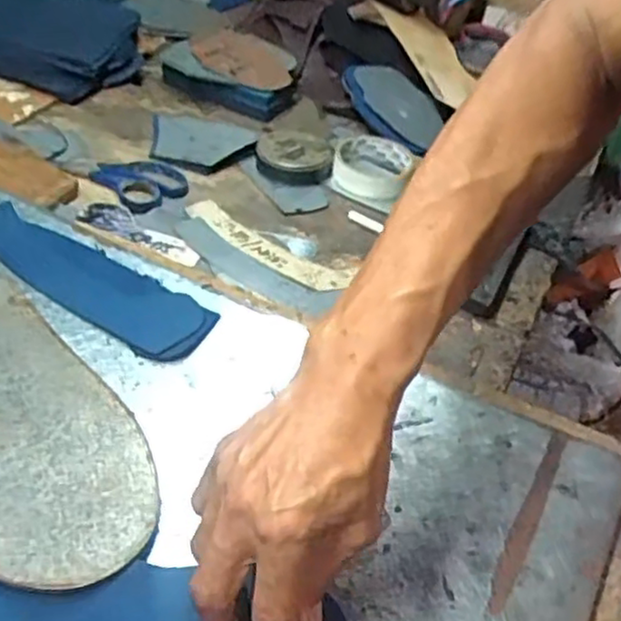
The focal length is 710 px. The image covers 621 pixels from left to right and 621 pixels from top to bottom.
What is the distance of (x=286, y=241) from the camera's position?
0.66 metres

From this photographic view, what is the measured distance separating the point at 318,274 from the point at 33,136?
34.6 centimetres

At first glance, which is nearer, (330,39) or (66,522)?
(66,522)

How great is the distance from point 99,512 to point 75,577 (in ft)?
0.14

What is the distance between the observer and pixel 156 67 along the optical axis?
0.92 meters

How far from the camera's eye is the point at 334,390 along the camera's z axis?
0.34 meters

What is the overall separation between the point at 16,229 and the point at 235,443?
0.34 m

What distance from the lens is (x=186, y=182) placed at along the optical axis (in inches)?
27.95

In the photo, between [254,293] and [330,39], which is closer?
[254,293]

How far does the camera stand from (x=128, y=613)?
1.198 ft

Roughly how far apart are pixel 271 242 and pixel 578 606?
393mm

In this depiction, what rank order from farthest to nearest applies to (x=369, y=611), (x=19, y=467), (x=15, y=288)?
(x=15, y=288) → (x=19, y=467) → (x=369, y=611)

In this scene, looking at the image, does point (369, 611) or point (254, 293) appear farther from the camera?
point (254, 293)

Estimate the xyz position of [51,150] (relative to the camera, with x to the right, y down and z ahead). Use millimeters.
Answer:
(-264, -163, 723)

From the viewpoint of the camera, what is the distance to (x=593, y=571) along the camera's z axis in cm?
40.9

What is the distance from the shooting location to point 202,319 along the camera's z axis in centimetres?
53.4

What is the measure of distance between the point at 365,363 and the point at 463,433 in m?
0.17

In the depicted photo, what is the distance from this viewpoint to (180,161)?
0.73 m

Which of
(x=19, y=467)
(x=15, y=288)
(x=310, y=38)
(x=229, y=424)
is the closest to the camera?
(x=19, y=467)

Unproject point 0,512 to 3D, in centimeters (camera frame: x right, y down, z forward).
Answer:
(-17.8, 11.6, 39.6)

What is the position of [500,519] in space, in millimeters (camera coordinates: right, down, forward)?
(116, 127, 427)

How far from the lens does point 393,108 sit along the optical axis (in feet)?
2.90

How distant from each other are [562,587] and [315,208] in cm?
42.7
